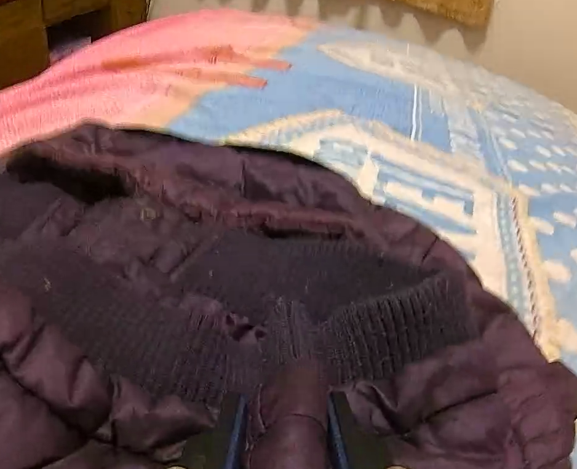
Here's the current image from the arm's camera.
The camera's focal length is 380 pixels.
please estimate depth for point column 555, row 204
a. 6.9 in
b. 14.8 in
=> b
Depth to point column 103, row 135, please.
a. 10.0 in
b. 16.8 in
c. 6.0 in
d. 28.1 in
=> a
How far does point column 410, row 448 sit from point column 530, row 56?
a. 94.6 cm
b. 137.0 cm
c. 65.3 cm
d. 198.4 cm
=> d
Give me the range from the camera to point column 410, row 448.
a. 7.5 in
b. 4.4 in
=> b
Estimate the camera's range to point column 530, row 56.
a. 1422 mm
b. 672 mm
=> a
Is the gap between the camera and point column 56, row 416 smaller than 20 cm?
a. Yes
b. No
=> a
